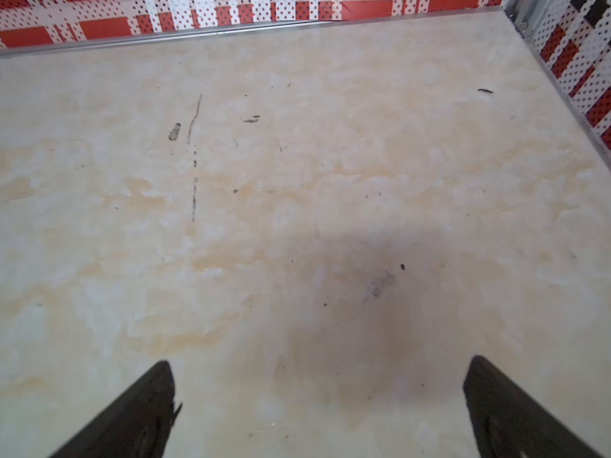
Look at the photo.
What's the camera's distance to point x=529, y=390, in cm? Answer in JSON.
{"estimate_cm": 17.5}
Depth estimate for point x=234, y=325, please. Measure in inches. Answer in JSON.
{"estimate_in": 8.1}
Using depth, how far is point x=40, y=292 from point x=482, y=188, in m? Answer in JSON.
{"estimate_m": 0.349}
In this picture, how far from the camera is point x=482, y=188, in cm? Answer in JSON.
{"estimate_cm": 23.6}
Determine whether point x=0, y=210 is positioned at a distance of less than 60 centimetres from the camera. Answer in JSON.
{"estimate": true}
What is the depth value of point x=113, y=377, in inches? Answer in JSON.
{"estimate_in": 7.8}
